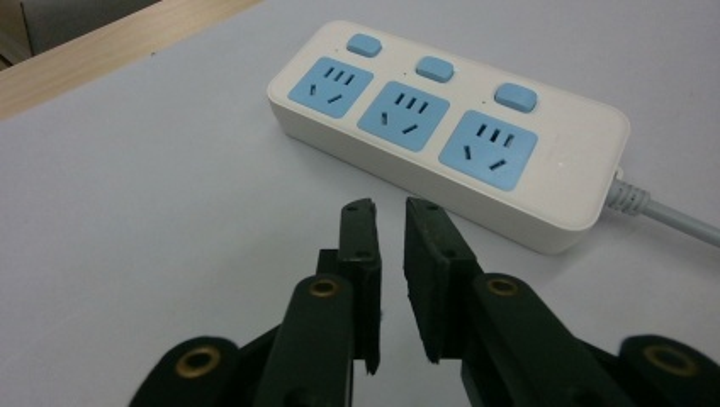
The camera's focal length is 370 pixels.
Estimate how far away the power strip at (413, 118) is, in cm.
17.6
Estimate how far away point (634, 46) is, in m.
0.223
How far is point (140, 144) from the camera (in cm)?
22.3
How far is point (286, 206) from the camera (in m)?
0.193
